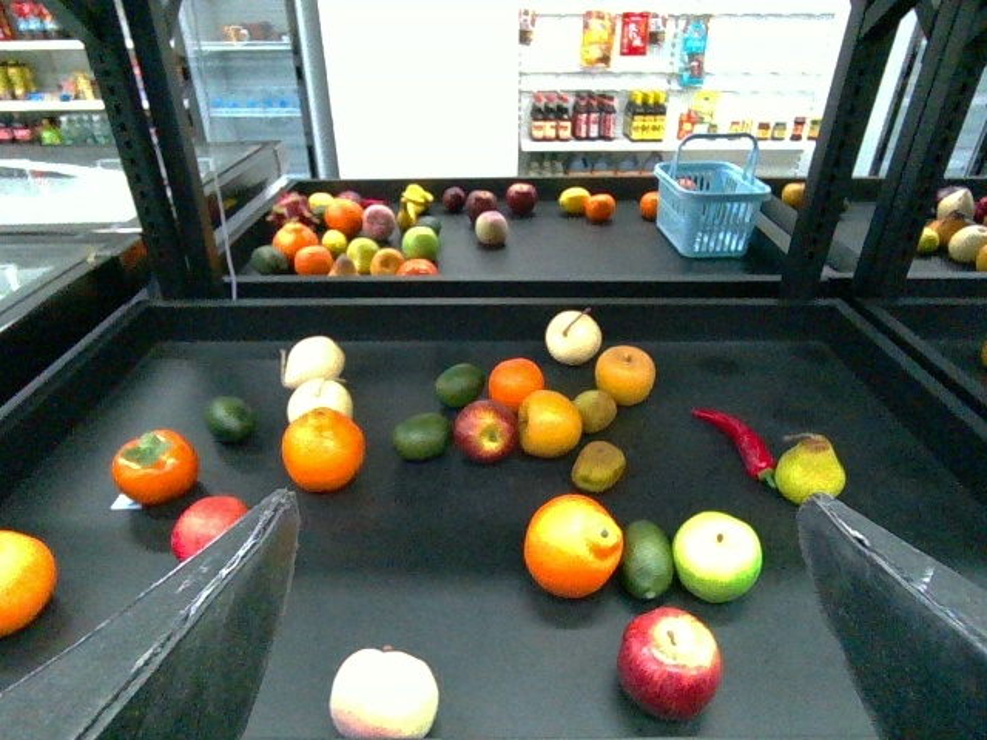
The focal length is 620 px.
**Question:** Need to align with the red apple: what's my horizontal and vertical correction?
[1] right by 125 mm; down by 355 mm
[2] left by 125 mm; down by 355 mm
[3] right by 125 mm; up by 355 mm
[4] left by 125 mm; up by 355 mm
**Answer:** [1]

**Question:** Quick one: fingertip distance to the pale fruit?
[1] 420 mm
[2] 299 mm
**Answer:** [1]

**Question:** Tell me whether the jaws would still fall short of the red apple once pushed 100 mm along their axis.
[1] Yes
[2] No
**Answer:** [1]

